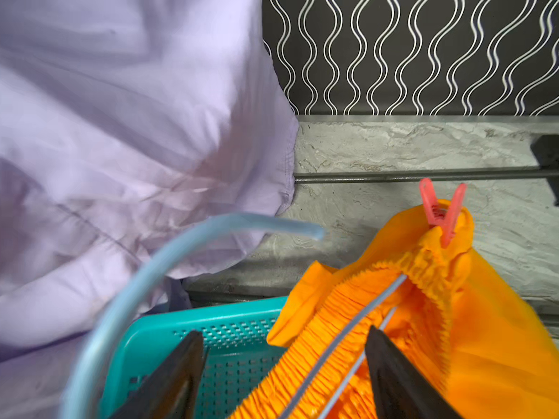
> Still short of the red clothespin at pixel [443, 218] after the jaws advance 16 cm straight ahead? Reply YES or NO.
NO
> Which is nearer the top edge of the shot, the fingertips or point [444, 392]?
The fingertips are nearer the top of the shot than point [444, 392].
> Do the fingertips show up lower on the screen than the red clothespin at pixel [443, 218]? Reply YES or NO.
YES.
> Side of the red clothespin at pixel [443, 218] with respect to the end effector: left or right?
Should be right.
